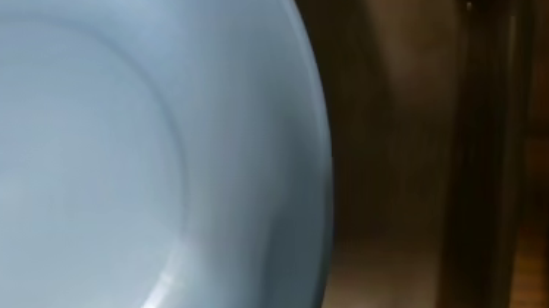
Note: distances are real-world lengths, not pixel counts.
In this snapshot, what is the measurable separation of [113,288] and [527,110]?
0.441ft

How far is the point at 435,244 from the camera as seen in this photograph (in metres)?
0.137

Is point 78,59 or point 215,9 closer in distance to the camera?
point 215,9

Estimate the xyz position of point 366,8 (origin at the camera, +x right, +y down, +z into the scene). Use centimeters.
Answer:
(2.8, -4.5, 14.9)

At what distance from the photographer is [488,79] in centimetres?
14.1

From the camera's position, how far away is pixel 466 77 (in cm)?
14.2

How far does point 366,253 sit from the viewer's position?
0.457ft

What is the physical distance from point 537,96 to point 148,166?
118 millimetres

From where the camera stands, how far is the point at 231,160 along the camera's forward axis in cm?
13.7

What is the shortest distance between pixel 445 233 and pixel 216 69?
8.1 centimetres

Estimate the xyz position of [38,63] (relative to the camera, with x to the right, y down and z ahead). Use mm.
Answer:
(-76, -29, 156)

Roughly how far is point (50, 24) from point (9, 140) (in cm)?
4.0

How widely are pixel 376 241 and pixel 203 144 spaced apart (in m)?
0.059

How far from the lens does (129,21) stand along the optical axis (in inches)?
5.99

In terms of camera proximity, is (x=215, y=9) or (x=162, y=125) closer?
(x=215, y=9)

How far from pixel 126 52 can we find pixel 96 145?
3.1cm

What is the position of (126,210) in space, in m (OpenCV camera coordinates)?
(-0.045, 0.018, 0.147)

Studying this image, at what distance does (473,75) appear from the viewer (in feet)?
0.466

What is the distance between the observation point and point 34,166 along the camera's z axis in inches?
5.97

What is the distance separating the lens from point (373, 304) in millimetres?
137
